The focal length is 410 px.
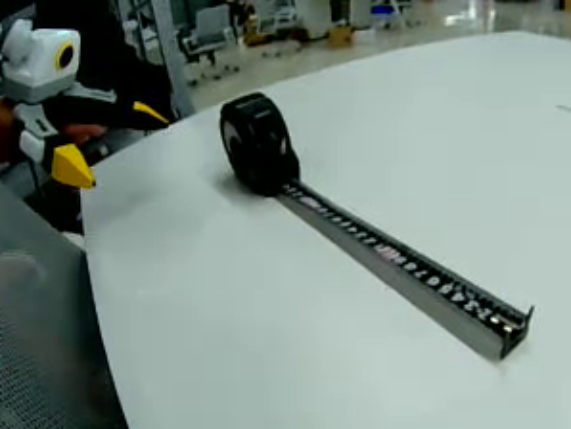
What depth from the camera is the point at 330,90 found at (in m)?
0.566

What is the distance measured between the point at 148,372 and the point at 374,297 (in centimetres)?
14.1

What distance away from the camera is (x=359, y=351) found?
7.73 inches

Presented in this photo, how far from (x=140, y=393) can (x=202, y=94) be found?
150.37 inches

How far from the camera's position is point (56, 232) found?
1.261ft

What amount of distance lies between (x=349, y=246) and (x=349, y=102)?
0.290 metres

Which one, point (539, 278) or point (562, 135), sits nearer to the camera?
point (539, 278)

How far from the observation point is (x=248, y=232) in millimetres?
310

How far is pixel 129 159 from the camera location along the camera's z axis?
1.852 ft

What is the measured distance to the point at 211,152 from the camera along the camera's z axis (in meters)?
0.496

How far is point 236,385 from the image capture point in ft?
0.647

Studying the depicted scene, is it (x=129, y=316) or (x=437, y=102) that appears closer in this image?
(x=129, y=316)

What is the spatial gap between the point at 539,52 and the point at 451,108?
0.366 meters

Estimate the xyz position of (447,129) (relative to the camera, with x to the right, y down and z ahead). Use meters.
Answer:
(0.159, -0.089, 0.381)

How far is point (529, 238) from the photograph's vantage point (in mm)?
229

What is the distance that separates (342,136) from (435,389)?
299mm

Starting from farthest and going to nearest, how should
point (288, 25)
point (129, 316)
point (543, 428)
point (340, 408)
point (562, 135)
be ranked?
1. point (288, 25)
2. point (562, 135)
3. point (129, 316)
4. point (340, 408)
5. point (543, 428)

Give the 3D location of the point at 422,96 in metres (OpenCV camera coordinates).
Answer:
(0.163, -0.150, 0.471)

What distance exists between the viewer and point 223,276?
0.891ft

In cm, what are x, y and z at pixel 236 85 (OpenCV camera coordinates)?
(-50.2, -120.7, 369.9)

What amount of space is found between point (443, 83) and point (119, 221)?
1.430ft

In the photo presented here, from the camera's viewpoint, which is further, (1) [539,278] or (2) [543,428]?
(1) [539,278]

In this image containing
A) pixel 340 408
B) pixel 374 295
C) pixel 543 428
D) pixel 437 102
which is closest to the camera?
pixel 543 428
